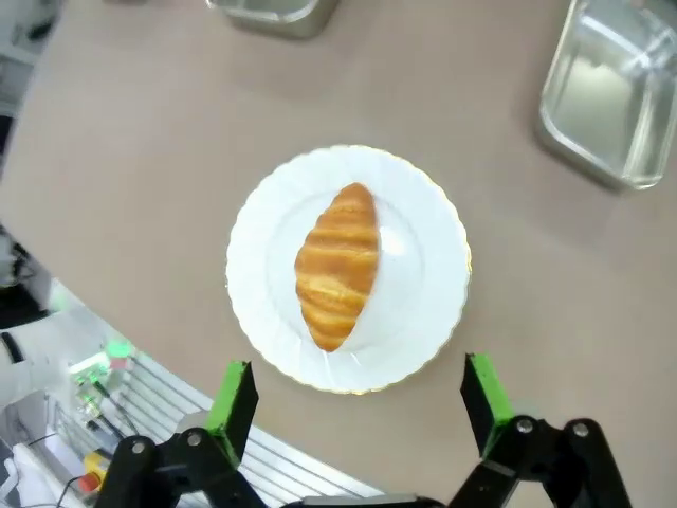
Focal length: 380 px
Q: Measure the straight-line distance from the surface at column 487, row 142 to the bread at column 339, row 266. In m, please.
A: 0.174
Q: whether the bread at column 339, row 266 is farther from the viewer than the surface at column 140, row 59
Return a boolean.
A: false
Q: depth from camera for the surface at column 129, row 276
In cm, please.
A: 40.4
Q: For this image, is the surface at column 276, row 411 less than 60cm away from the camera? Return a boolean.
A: true
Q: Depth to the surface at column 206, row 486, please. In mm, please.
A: 79
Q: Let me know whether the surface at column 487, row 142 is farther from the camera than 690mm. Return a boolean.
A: false
